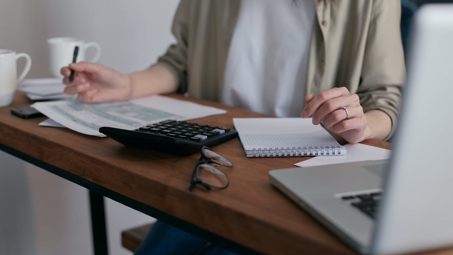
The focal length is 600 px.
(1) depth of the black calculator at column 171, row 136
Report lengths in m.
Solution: Depth: 0.83 m.
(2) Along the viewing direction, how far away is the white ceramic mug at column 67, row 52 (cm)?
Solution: I'd say 122 cm.
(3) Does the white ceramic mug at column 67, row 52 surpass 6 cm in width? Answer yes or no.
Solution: Yes
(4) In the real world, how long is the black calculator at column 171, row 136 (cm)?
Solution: About 19 cm, I think.
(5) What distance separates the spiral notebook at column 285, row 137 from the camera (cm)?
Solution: The depth is 89 cm.
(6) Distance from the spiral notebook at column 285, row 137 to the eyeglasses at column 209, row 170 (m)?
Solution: Around 0.17 m, point to point.
